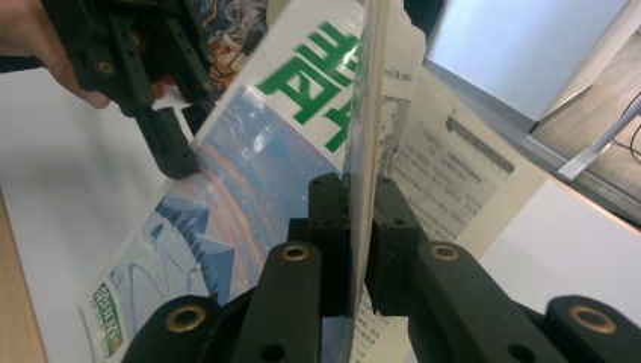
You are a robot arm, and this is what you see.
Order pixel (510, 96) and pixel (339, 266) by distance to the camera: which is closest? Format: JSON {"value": "pixel (339, 266)"}
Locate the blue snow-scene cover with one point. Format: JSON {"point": [250, 188]}
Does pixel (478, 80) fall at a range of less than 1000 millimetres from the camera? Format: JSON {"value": false}
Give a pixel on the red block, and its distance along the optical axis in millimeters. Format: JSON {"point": null, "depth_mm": null}
